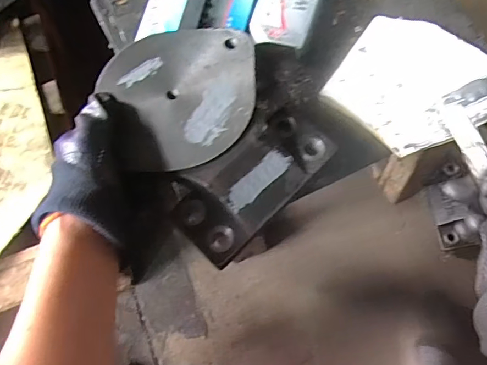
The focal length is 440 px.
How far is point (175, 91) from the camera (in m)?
0.36
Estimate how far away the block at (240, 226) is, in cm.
35.9
